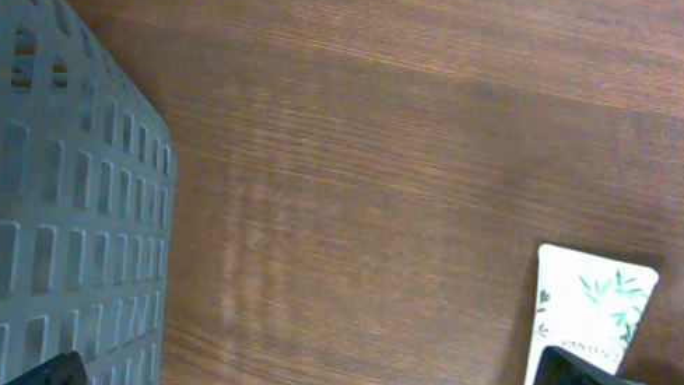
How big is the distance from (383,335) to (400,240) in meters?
0.075

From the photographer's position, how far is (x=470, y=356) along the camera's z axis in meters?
0.345

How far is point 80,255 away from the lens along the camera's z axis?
206 millimetres

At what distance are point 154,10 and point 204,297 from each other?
0.257 m

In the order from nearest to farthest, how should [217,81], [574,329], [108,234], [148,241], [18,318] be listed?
[18,318] → [108,234] → [148,241] → [574,329] → [217,81]

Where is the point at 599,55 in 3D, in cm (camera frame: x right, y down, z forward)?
(20.5, -10.9, 37.9)

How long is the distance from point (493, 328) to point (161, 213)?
0.879ft

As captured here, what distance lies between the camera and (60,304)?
187 mm

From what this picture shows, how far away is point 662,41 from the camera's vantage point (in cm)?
37.8

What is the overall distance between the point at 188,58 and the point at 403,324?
0.287 metres

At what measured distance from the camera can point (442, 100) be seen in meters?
0.378

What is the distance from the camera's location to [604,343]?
13.04 inches

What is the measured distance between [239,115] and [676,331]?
37.5 cm

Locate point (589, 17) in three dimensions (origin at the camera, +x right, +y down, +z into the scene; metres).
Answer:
(0.200, -0.141, 0.384)

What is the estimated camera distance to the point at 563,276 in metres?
0.344

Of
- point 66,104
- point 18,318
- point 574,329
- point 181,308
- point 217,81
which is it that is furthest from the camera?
point 217,81

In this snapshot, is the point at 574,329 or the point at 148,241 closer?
the point at 148,241

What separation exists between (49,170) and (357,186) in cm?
23.2

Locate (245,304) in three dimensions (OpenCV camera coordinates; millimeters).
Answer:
(-78, 90, 357)

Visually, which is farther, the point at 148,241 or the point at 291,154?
the point at 291,154

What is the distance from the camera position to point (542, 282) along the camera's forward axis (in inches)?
13.64

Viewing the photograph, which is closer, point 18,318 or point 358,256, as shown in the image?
point 18,318

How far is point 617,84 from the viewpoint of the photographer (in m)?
0.374
